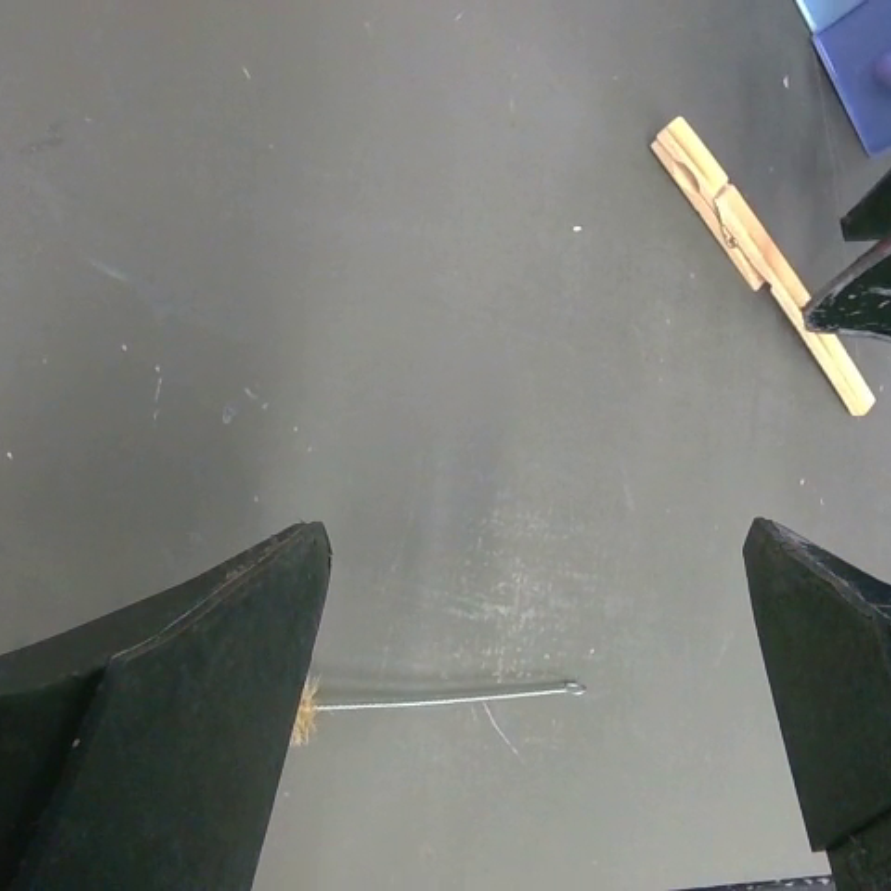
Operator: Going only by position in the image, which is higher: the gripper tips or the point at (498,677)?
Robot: the gripper tips
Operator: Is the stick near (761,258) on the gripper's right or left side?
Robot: right
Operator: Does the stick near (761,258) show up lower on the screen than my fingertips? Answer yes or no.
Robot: no
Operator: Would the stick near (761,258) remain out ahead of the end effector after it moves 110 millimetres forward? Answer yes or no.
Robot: yes
